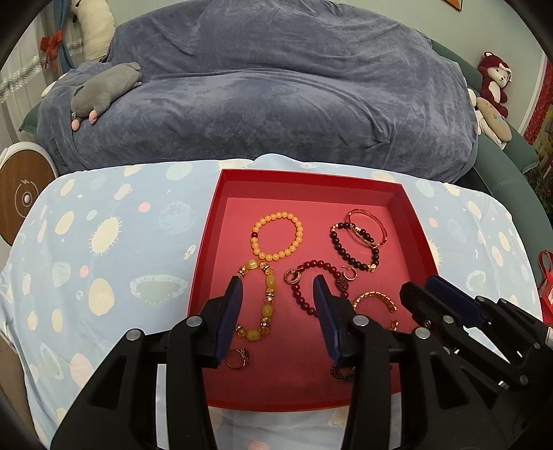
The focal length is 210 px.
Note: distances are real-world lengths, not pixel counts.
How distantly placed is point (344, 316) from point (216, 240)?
0.594 ft

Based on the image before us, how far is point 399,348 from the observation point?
6.2cm

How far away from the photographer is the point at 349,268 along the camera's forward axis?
0.744ft

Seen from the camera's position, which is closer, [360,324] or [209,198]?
[360,324]

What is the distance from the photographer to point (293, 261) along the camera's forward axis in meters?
0.232

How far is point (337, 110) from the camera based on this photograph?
644mm

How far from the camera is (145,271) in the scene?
21.0 centimetres

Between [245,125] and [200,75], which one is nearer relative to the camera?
[245,125]

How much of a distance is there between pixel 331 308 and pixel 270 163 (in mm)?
274

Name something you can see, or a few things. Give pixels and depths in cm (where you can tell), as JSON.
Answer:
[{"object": "red bead bracelet", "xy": [311, 270]}, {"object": "blue covered sofa", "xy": [277, 87], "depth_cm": 66.5}, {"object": "gold chain bangle", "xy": [375, 299]}, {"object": "red box", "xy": [221, 194], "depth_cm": 24.5}, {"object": "round wooden disc", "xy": [21, 197]}, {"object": "ring", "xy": [238, 358]}]

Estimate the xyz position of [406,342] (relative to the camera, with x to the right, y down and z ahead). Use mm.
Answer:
(53, 47, 65)

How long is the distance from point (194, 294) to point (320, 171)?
252mm

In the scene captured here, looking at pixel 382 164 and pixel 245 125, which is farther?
pixel 382 164

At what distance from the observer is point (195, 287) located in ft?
0.528

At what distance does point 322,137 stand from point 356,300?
2.068 ft

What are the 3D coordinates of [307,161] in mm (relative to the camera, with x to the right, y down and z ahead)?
(117, -241, 784)

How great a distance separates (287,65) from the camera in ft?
2.627

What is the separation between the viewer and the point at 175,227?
24.9 cm
